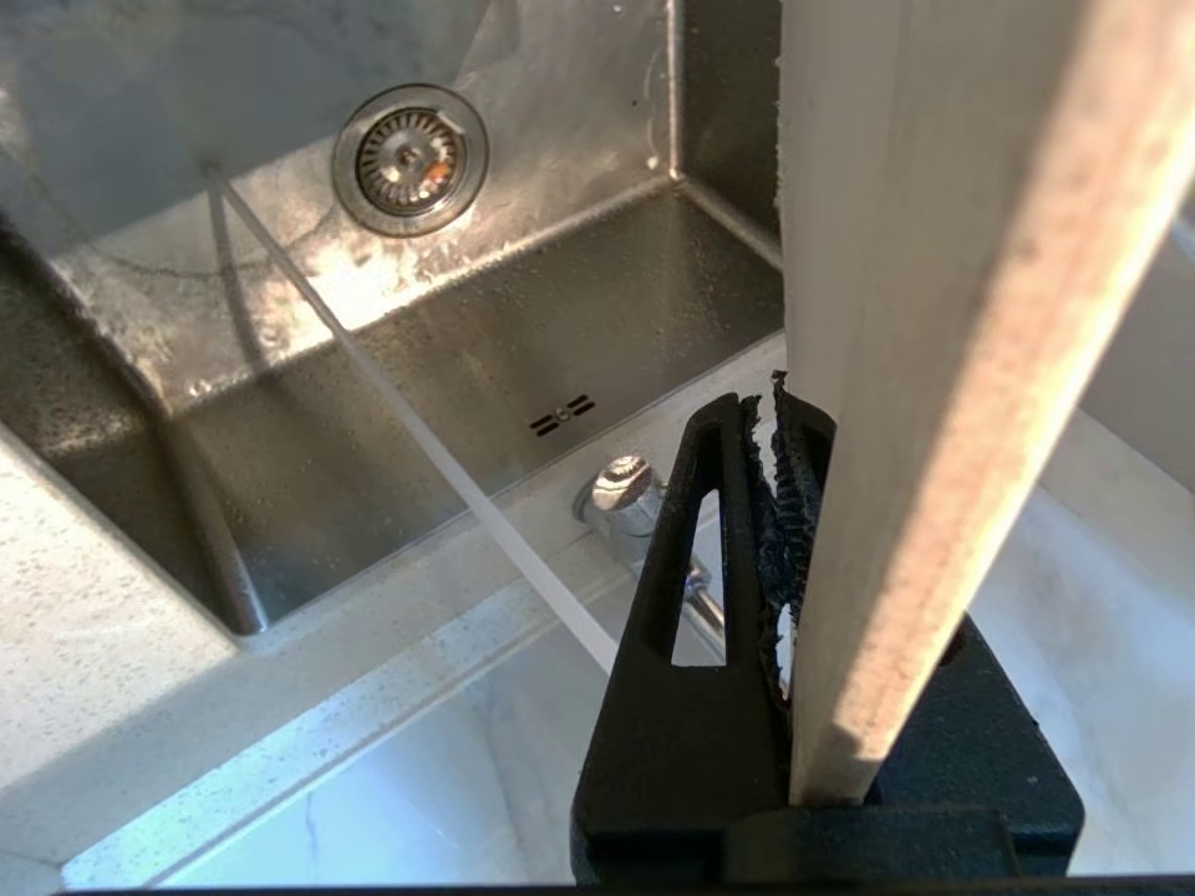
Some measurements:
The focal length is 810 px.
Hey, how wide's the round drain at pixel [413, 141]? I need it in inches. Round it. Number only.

4

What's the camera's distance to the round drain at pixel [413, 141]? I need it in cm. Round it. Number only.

58

